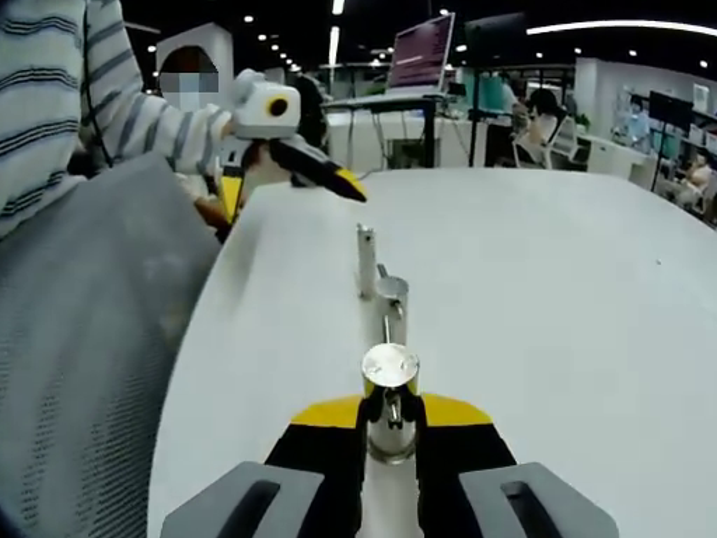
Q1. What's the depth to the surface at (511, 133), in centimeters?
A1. 206.4 centimeters

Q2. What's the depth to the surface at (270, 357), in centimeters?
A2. 20.3 centimeters

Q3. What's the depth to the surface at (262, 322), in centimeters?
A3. 23.6 centimeters

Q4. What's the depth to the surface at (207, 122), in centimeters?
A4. 34.5 centimeters

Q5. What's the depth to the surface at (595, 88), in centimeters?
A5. 330.7 centimeters

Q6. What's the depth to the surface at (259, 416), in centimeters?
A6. 16.0 centimeters

